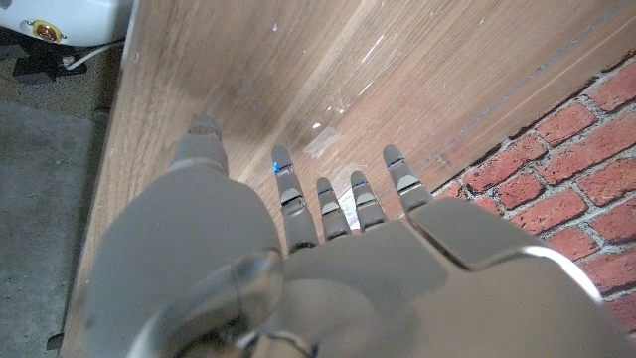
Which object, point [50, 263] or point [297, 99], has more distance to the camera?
point [50, 263]
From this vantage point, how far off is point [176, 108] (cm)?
15.4
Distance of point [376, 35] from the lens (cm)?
17.6
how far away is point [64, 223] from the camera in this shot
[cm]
92.9
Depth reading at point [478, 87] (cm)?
30.8
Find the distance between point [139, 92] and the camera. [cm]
13.7
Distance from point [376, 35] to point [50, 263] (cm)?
142.4
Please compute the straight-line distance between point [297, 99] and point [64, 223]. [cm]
128.7
